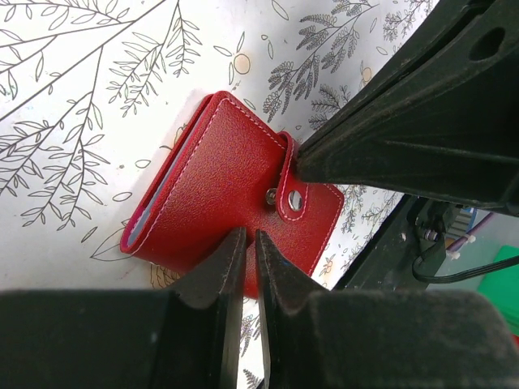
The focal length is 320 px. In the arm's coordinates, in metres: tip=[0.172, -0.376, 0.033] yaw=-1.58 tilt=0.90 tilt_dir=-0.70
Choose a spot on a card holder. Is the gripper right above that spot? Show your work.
Card holder: pixel (225, 177)
Spot straight below the gripper: (248, 235)
Offset right in the image ~ -0.011 m
Offset up in the image ~ 0.029 m
Image right, in the arm's axes = (cos(yaw), sin(yaw)) = (cos(-1.58), sin(-1.58)) = (-0.009, -1.000)
Image up, in the arm's axes = (-sin(yaw), cos(yaw)) = (1.000, -0.009)
Move = offset right * image right + offset up * image up = -0.011 * (-0.009, -1.000) + 0.029 * (1.000, -0.009) = (0.029, 0.011) m
Goal = tip + move = (0.172, -0.376) + (0.029, 0.011) = (0.201, -0.365) m
Length of the move = sqrt(0.029**2 + 0.011**2) = 0.031 m
Lined up (within 0.02 m)? 0.031 >= 0.02, so no
